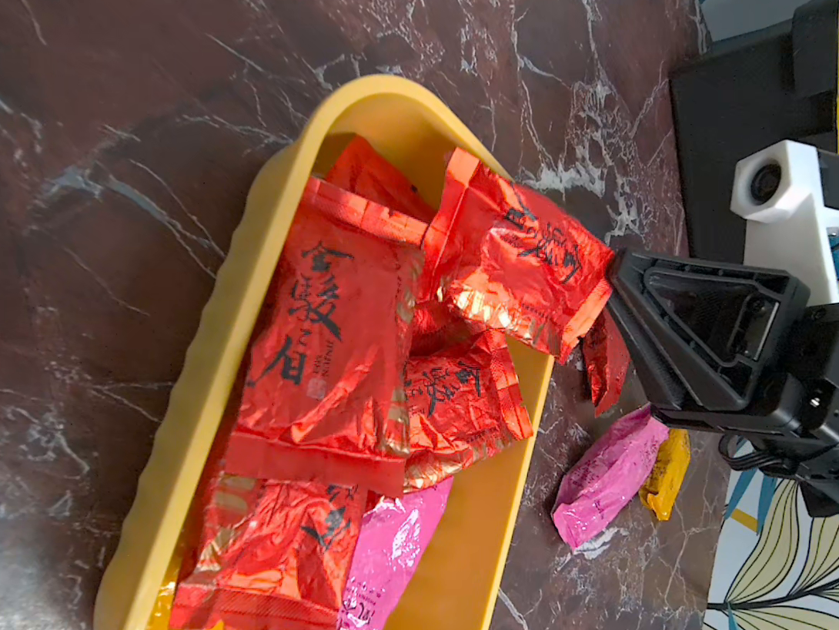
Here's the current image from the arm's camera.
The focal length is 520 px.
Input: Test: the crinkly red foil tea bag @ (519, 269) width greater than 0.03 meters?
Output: Yes
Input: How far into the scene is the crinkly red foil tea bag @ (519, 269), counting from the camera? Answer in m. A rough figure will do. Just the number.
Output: 0.22
